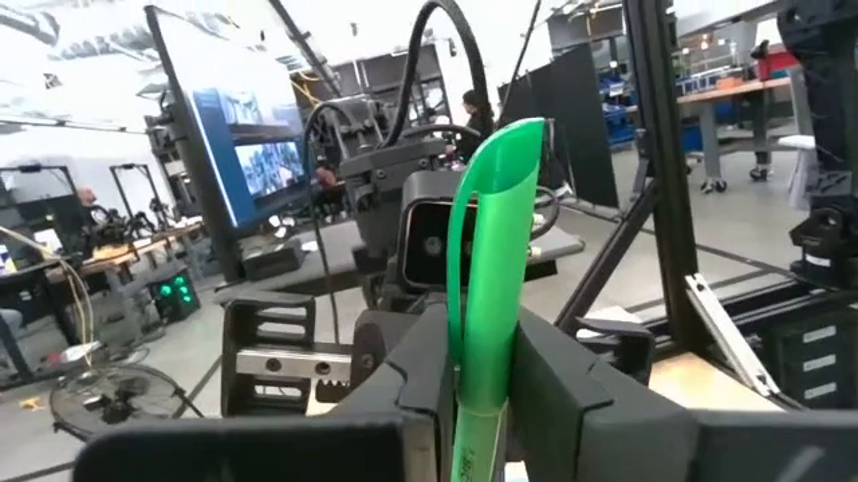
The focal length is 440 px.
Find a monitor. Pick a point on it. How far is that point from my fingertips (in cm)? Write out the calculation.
Where the fingertips would meet: pixel (472, 321), depth ≈ 11.0 cm
Monitor: pixel (236, 93), depth ≈ 100.0 cm
Ahead = object depth − fingertip depth = 100.0 − 11.0 = 89.0 cm
Right of the fingertips ≈ -46.4 cm
Down from the fingertips ≈ -37.2 cm
Straight-line distance = √(ahead² + right² + down²) = √(89.0² + (-46.4)² + (-37.2)²) = 107.0 cm
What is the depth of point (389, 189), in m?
0.25
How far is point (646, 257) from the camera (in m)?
3.06
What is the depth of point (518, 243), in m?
0.09
